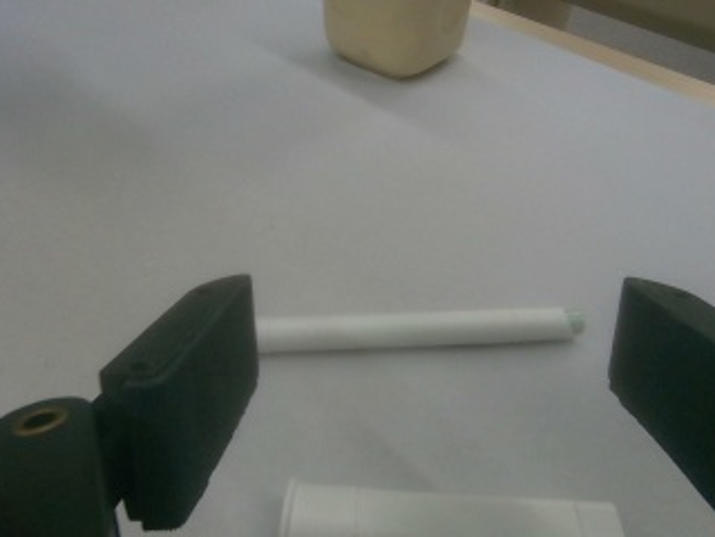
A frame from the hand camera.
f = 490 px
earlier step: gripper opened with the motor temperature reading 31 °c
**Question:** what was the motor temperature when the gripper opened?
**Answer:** 31 °c

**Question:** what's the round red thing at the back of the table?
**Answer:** it's cream colored and boxy, not round and red

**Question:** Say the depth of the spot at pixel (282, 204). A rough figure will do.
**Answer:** about 241 millimetres

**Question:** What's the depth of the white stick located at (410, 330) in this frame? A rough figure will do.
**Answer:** about 186 millimetres

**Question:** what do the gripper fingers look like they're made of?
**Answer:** dark plastic or rubber, by the look of it

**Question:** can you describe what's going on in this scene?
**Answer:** two dark gripper fingers are open above a pale tabletop, with a slim white stick-like object lying between them. another white, thicker object is partly visible at the bottom edge, and a cream container-like object sits toward the back.

